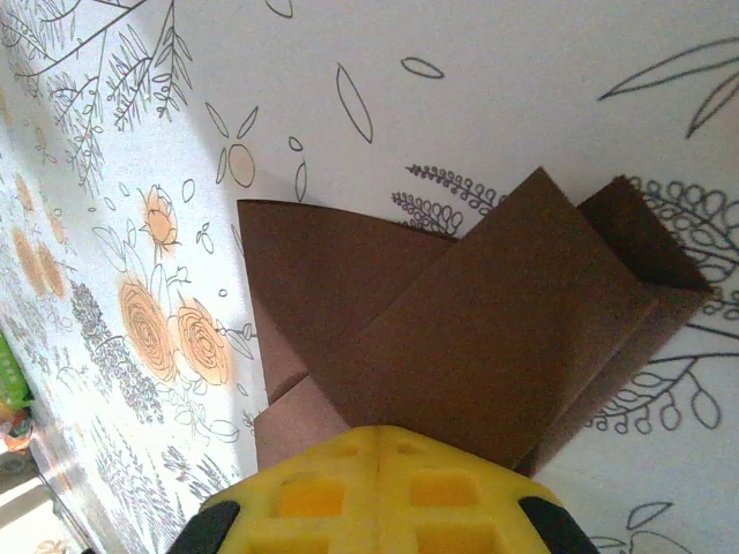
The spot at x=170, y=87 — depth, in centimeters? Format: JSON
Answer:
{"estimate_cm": 10.5}
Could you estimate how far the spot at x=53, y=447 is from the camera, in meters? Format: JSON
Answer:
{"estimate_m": 0.429}
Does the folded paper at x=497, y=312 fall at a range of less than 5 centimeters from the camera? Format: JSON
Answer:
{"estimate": false}
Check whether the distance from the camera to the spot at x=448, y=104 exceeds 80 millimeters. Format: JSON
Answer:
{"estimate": false}
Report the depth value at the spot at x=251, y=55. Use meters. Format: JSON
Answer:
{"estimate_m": 0.084}
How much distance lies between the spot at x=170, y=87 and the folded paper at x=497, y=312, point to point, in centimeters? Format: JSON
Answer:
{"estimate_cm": 9.1}
